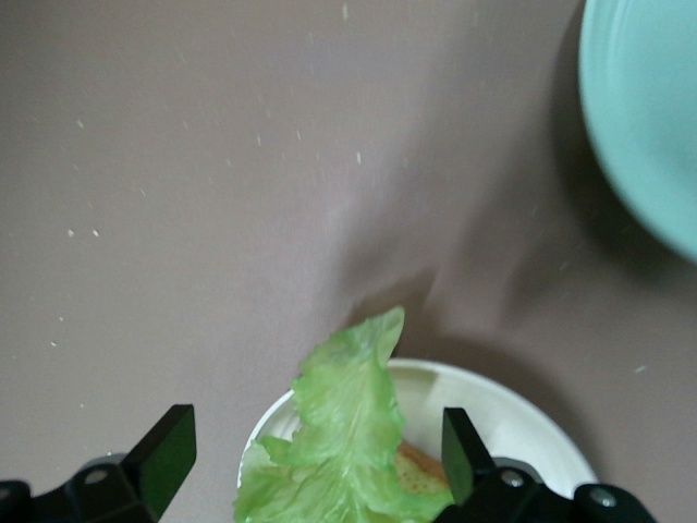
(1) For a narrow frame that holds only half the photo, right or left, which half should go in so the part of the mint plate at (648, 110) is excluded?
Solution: left
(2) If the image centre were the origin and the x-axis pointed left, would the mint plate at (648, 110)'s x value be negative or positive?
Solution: negative
